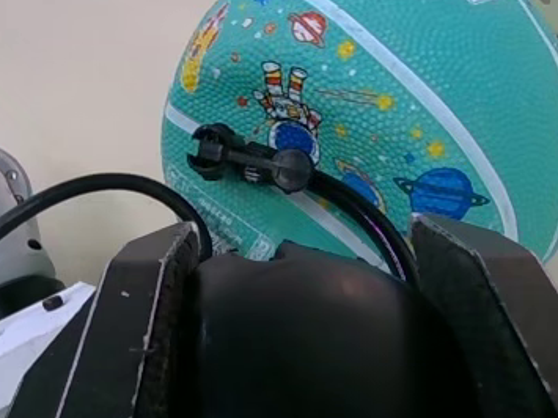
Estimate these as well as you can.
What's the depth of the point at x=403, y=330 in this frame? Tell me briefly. Somewhere near 3.0 inches.
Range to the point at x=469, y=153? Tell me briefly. 7.7 inches from the camera.
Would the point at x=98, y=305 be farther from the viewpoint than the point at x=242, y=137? no
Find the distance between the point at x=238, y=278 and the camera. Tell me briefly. Roughly 3.2 inches.
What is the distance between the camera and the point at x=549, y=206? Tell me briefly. 8.6 inches, roughly.
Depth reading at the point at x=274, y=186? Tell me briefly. Roughly 8.8 inches.
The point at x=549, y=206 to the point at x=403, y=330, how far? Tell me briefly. approx 6.4 inches
